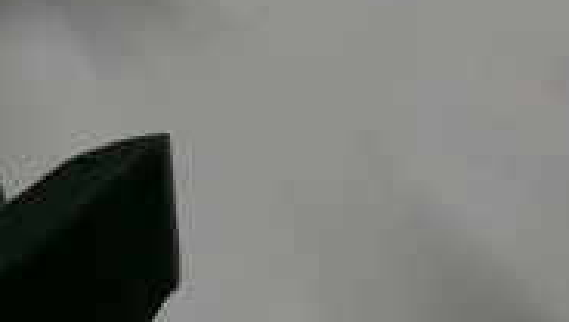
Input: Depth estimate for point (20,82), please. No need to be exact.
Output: 0.32 m
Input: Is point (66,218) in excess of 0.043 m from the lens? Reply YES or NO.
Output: YES
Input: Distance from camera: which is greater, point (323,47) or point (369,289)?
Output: point (323,47)
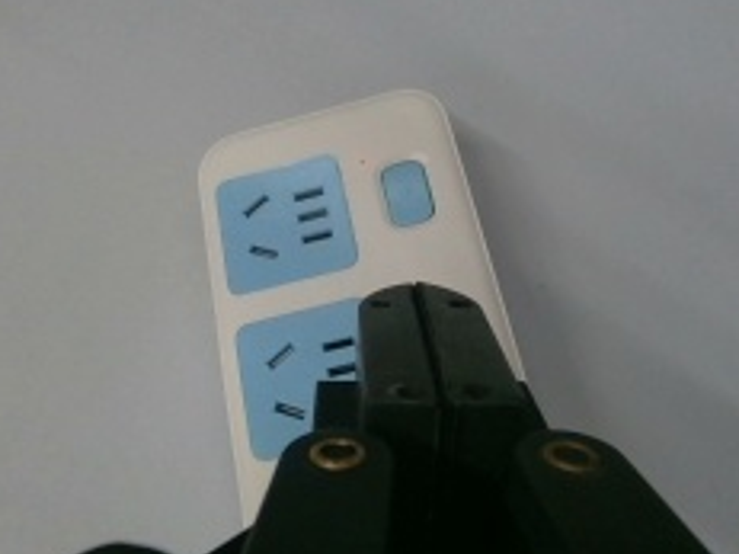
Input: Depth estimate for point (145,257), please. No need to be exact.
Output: 0.21 m
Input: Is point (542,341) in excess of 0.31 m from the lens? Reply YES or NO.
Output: NO
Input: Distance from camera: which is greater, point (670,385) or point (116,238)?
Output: point (116,238)
